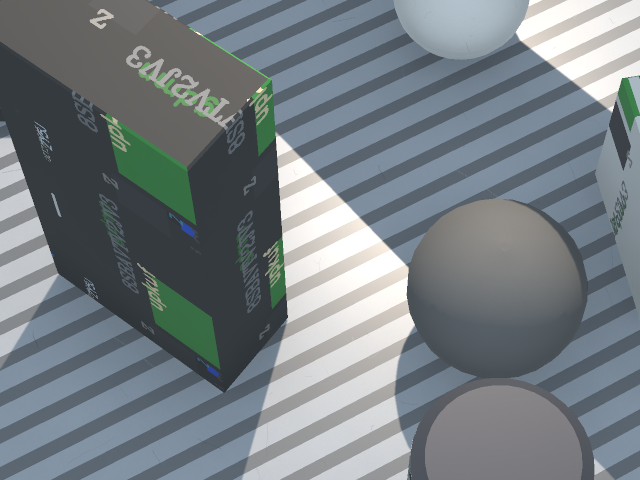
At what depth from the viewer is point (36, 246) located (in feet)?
2.109

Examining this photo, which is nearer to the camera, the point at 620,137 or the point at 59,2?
the point at 59,2

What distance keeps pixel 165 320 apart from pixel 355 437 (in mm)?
84

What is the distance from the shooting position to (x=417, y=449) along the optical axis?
462mm

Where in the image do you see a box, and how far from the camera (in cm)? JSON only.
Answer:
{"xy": [150, 173], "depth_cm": 48.4}

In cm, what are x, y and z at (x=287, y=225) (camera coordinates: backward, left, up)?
(-64.6, 1.3, 0.6)

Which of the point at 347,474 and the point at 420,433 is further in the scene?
the point at 347,474

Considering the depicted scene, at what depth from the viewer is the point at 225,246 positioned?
1.718 feet

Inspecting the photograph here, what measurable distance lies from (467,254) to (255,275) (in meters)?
0.075

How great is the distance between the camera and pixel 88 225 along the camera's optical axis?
0.563m

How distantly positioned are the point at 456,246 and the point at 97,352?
0.150 m

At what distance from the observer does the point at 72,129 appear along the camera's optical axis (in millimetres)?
499

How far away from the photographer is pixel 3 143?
0.665m

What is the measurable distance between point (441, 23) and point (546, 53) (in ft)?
0.206

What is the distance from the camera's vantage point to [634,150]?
1.942 ft

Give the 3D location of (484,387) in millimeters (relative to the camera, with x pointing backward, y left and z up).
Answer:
(-468, -48, -43)

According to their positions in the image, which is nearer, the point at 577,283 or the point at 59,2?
the point at 59,2

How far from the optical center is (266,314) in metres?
0.601
